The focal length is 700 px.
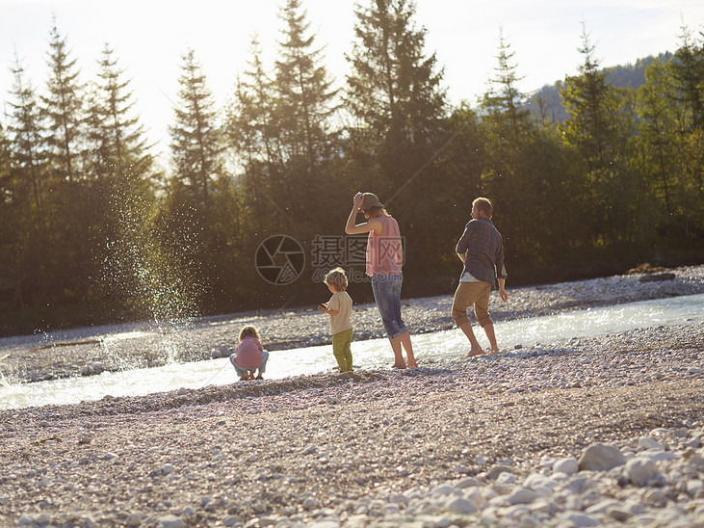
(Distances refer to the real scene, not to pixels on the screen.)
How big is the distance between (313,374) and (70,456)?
5.74 m

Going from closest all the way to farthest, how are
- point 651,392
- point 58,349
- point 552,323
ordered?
point 651,392
point 552,323
point 58,349

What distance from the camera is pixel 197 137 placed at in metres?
47.2

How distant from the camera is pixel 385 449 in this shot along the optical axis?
5632mm

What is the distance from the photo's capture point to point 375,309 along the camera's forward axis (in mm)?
26721

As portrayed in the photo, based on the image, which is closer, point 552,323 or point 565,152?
point 552,323

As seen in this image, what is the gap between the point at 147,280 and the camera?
44.1 m

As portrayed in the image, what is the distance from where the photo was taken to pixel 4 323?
40.5m

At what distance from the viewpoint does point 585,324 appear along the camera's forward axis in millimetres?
17682

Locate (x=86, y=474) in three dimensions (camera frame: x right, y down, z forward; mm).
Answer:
(-2169, 1717, 5651)

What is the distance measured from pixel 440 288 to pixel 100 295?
22157 mm

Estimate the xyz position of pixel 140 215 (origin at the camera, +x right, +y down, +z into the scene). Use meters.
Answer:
(-14.52, -3.33, 47.49)

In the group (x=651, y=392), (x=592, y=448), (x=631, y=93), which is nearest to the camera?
(x=592, y=448)

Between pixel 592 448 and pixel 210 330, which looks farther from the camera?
pixel 210 330

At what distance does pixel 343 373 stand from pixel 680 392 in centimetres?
470

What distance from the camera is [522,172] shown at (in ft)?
159

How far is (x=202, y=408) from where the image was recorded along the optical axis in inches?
340

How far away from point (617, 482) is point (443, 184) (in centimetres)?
4238

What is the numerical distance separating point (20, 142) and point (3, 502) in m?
47.9

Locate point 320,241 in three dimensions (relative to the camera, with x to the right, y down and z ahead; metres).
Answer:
(-2.01, -1.43, 44.08)

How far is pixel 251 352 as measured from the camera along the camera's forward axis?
11.3 metres

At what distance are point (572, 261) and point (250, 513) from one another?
4328cm

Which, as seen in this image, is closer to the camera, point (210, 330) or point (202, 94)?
point (210, 330)
